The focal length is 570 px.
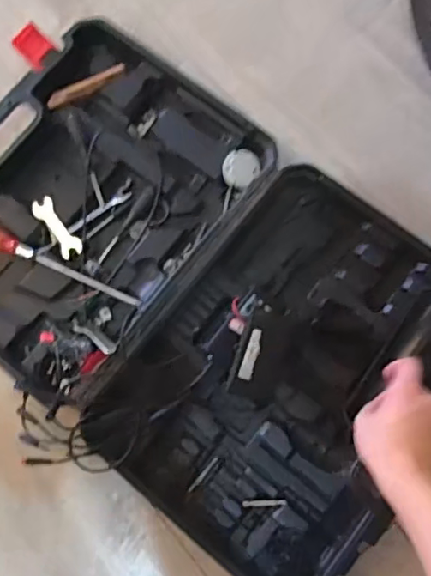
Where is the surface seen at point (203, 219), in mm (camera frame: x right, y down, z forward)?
(-15, -86, 718)

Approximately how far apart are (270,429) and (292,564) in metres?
0.15

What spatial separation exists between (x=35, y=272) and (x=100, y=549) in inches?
12.98

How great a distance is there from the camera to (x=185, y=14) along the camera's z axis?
31.52 inches

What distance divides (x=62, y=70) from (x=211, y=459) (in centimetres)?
52.0

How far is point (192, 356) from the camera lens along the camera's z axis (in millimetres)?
670

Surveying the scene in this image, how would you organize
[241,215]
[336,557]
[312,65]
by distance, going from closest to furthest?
[336,557] < [241,215] < [312,65]

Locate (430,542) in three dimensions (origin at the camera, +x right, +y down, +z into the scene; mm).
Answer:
(165, 195, 443)

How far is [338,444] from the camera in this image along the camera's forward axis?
0.66m

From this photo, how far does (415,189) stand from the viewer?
0.72 metres

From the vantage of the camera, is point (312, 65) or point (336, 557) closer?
point (336, 557)

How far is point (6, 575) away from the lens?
2.046 ft

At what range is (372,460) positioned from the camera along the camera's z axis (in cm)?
52.5

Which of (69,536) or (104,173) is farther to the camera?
(104,173)

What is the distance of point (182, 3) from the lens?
0.81 meters

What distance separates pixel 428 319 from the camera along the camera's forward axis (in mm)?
625

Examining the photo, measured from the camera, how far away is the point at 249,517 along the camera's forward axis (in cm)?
63.9

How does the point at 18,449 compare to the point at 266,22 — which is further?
the point at 266,22

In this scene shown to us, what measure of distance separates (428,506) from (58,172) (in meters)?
0.58

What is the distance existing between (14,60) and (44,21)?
0.07 meters

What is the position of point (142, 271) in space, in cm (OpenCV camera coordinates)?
(-8.9, -2.0, 69.5)

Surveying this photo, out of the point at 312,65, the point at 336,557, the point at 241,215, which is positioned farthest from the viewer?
the point at 312,65

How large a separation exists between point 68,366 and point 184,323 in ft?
0.48
